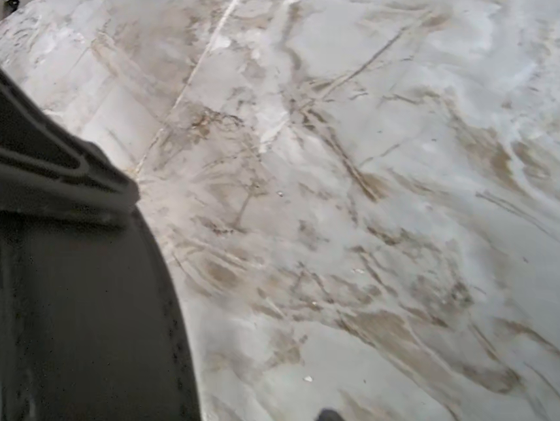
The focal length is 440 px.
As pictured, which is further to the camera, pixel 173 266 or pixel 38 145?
pixel 173 266

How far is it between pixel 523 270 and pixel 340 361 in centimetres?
9.1

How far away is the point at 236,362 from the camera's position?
0.815ft

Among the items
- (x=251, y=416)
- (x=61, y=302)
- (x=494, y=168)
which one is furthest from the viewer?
(x=494, y=168)

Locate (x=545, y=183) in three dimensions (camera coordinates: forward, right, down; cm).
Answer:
(26.1, 12.3, -1.4)

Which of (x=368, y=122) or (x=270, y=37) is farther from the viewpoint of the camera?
(x=270, y=37)

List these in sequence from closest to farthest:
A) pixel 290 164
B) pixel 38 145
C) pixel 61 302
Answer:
pixel 61 302, pixel 38 145, pixel 290 164

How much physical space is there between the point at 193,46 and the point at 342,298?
0.240m

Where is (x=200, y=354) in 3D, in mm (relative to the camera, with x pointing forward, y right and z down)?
(255, -47, 77)

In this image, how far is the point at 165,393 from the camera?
0.080 metres

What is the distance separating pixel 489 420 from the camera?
220 mm

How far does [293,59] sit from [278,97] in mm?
34

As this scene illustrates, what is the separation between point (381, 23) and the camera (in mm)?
335

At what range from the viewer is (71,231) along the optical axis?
86 millimetres

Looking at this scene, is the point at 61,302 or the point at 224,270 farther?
the point at 224,270

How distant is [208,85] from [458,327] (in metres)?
0.226

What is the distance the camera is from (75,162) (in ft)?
0.311

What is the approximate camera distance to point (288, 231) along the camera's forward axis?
0.277m

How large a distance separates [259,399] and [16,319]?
184mm

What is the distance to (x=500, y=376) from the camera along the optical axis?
227mm

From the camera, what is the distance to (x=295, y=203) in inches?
11.19

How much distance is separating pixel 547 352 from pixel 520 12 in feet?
0.619

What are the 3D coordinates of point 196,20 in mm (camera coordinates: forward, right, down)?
(393, -77, -163)
